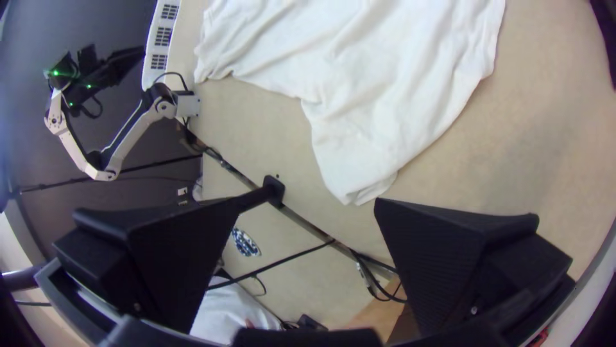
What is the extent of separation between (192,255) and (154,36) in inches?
47.51

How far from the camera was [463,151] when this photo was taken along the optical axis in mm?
210

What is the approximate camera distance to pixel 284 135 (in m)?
0.36

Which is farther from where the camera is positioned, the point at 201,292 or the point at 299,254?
the point at 299,254

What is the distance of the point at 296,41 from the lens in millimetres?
316

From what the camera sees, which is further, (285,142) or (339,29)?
(285,142)

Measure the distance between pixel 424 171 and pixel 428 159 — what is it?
0.01 metres

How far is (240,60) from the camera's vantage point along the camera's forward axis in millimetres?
394

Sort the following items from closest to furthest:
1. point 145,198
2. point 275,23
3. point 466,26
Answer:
point 466,26, point 275,23, point 145,198

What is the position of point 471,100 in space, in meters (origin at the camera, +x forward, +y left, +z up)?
(0.196, -0.185, 0.053)

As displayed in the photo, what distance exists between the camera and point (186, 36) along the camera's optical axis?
527 millimetres

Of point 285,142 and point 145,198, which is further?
point 145,198

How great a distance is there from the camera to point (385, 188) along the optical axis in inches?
10.82

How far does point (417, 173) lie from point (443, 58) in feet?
0.47

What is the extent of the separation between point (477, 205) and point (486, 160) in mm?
58

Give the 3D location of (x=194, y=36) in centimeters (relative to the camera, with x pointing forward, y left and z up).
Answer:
(49.9, 31.9, 30.8)

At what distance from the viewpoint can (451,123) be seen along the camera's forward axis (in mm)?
214

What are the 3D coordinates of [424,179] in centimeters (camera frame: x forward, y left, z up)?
(24.3, -14.3, -4.0)

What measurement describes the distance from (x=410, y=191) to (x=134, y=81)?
1531 mm

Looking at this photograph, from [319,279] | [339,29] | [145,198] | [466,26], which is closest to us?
[466,26]

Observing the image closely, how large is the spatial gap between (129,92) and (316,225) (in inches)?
56.54

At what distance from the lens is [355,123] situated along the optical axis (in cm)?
28.4

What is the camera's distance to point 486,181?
0.644 ft
